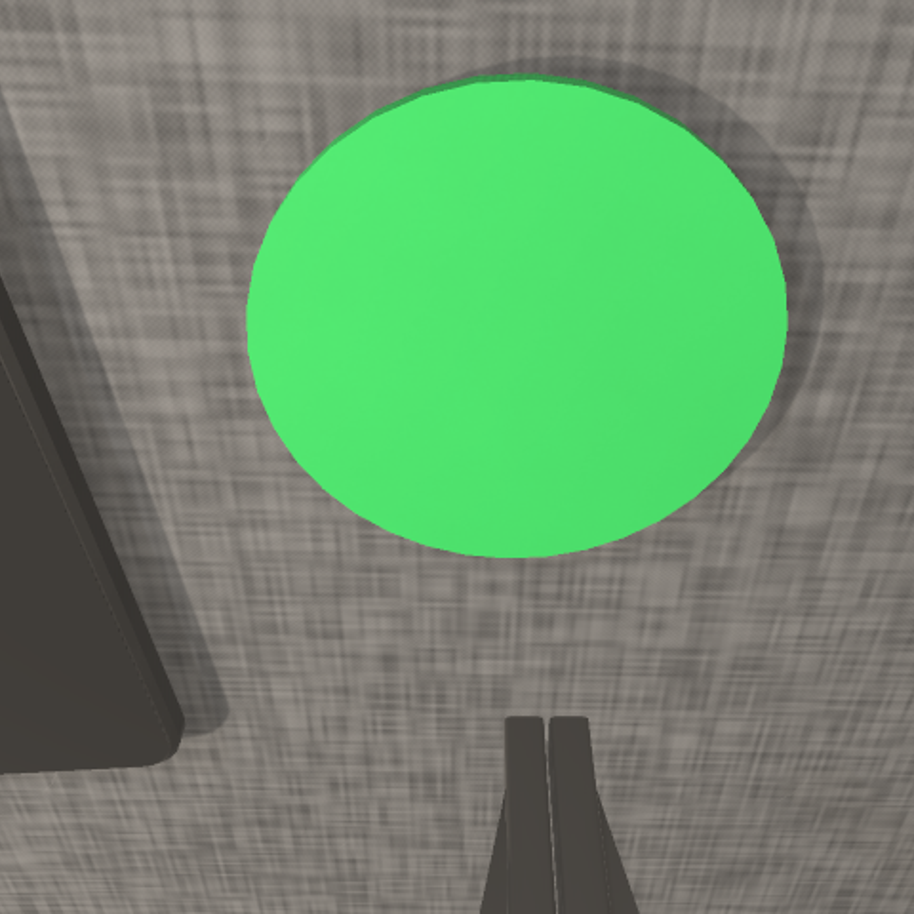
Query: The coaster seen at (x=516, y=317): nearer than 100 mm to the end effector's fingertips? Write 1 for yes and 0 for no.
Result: 1
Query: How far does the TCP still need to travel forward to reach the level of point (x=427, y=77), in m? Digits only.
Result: 0.041
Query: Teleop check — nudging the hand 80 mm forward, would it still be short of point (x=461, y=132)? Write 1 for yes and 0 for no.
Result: 0
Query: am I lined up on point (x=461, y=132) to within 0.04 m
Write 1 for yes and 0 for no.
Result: 0
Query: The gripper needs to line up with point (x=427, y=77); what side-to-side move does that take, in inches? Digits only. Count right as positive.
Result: -0.7
